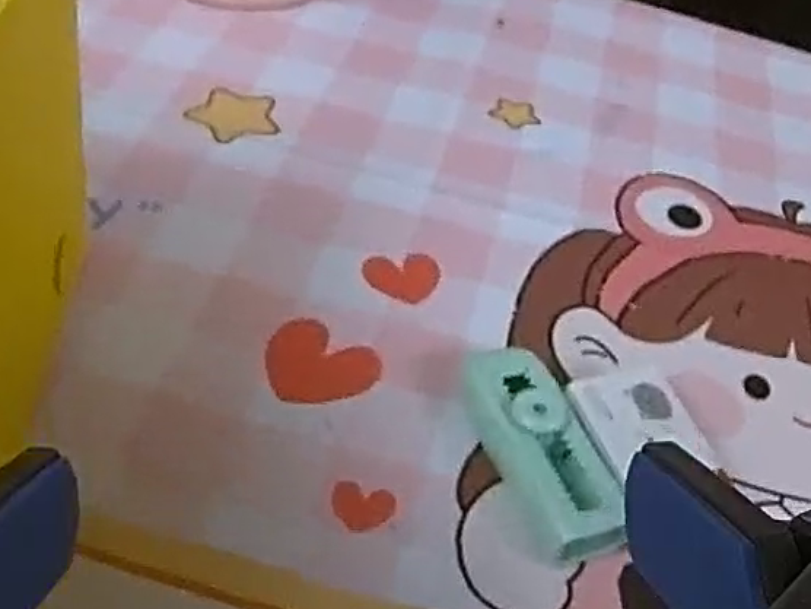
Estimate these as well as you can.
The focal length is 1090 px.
Q1. Suppose the arm on whichever side of the frame is closer handles the green gadget. Is that the left-side arm?
A1. no

Q2. Suppose a robot must pull the green gadget, not push it, so it ends up further off-centre in the image. Which side of the green gadget should the gripper hold, right or left?
A2. right

